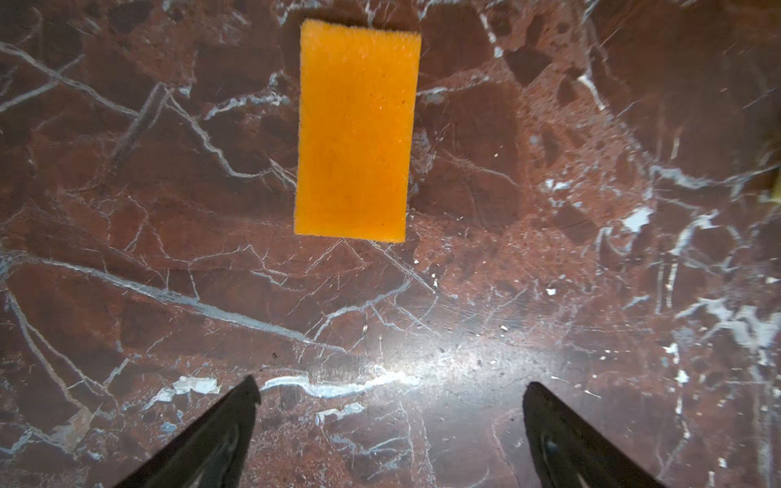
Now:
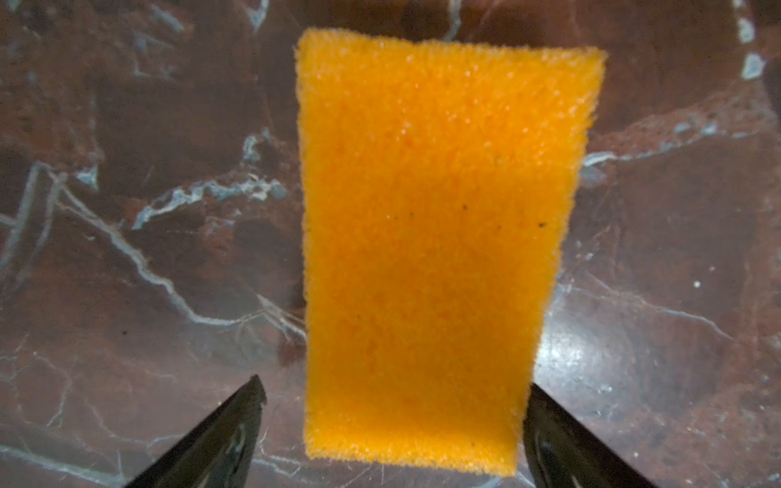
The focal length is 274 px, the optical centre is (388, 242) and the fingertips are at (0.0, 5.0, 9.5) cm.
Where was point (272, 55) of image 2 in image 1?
[287, 36]
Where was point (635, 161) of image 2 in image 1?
[456, 91]
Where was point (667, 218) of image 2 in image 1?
[475, 120]
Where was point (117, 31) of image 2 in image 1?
[214, 22]
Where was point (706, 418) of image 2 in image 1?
[517, 236]
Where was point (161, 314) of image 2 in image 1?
[213, 170]
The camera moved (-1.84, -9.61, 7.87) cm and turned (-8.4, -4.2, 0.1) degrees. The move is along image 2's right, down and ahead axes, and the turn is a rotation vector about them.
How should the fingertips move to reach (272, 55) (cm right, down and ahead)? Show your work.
Same point in image 1: (287, 36)
Lens distortion: small, but non-square pixels can throw off triangulation
Depth by eye ≈ 8.0 cm
Right of the camera ≈ -3.4 cm
Down from the camera ≈ -5.1 cm
From the fingertips = (right, down, depth) − fingertips = (-3.4, -5.1, 8.0) − (0.0, 5.0, 9.5) = (-3.4, -10.1, -1.5) cm
Is that point where the fingertips would close? no
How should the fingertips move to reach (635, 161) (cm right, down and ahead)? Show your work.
Same point in image 1: (456, 91)
Lens distortion: small
Without the rotation = (456, 91) rotated by (8.4, 4.2, -0.1) degrees = (486, 29)
Parallax in x = 486 − 635 = -149 px
Pixels from centre = 486 − 388 = 98 px
Depth = (focal length × move right − pixels from centre × move ahead) ÷ parallax = (274 × (-1.84) − 98 × 7.87) ÷ (-149) = (-504.16 − 771.26) ÷ (-149) = -1275.42 ÷ (-149) = 8.6 cm
Right of the camera ≈ 7.8 cm
Down from the camera ≈ -2.4 cm
From the fingertips = (right, down, depth) − fingertips = (7.8, -2.4, 8.6) − (0.0, 5.0, 9.5) = (7.8, -7.4, -0.9) cm
Is that point where the fingertips would close? no
